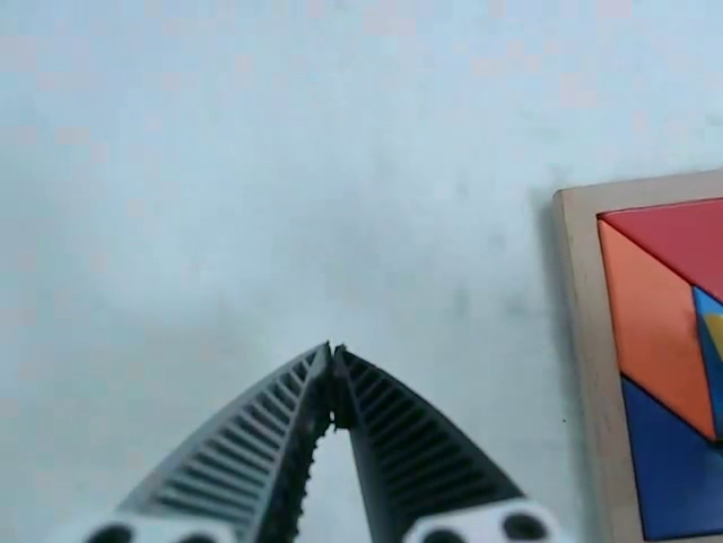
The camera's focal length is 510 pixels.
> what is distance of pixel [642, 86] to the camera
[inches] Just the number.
7.1
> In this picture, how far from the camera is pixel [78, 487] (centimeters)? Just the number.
17.5
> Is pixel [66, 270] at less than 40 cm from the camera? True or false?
True
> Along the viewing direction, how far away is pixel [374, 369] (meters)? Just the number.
0.118
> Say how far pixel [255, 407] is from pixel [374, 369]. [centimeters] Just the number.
2.9
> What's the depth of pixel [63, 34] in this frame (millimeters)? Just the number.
196
